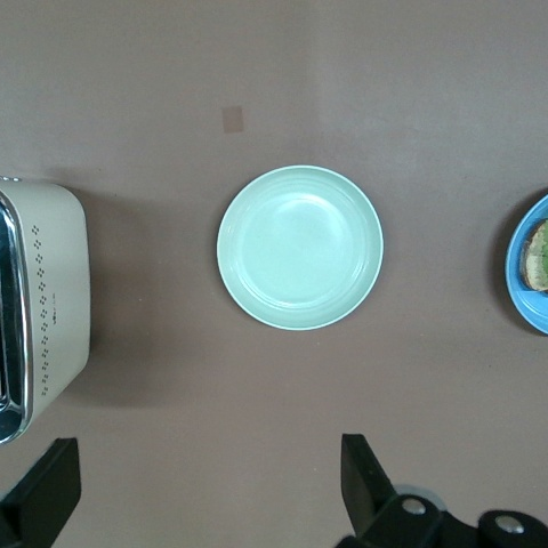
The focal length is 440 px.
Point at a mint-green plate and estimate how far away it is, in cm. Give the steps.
Pixel: (299, 240)
Edges: (217, 247), (383, 247)
Size in pixels = 383 − 217 = 166 px
Physical size ≈ 20.0 cm
Distance = focal length × physical size / size in pixels = 440 × 20.0 / 166 = 53.0 cm
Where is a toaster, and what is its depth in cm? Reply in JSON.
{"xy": [0, 242], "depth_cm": 37.0}
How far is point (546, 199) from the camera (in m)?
0.520
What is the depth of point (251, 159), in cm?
53.3
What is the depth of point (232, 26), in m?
0.507
